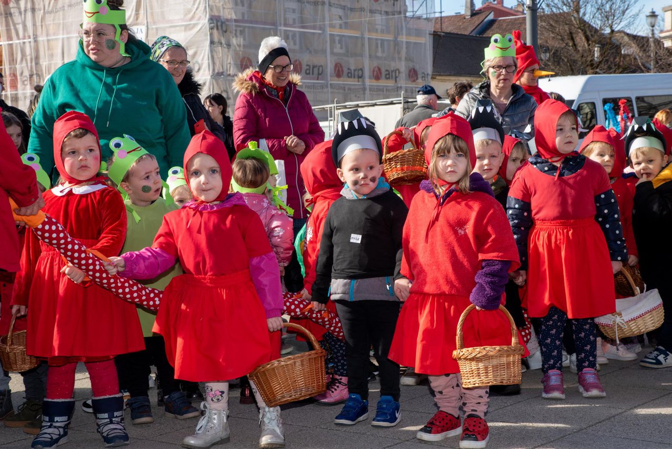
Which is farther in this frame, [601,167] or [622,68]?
[622,68]

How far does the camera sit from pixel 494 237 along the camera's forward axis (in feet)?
13.4

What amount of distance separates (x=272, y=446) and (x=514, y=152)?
113 inches

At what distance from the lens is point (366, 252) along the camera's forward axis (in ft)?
14.7

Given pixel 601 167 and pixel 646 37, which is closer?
pixel 601 167

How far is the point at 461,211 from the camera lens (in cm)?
417

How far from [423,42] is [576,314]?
20.4 meters

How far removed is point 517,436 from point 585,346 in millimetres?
1113

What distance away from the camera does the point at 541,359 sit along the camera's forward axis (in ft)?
19.2

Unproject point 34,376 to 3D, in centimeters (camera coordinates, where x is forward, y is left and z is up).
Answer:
(486, 185, -93)

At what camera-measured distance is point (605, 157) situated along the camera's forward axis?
5.89 meters

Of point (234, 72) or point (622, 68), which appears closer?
point (234, 72)

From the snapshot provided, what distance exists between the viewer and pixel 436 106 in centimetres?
995

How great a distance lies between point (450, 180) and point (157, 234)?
1.62 metres

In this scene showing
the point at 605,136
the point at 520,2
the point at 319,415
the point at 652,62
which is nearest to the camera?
the point at 319,415

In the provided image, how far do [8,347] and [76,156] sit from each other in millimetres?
1129

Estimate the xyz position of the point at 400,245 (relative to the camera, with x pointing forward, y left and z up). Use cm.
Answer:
(450, -37, -12)

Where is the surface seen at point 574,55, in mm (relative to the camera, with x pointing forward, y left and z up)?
(30734, -9283, 6546)

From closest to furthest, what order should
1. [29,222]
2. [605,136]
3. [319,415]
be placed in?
[29,222] < [319,415] < [605,136]

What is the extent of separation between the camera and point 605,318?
17.1 ft

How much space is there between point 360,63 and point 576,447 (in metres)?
19.1

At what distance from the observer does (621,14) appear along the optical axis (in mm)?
30891

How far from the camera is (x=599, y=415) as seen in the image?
180 inches
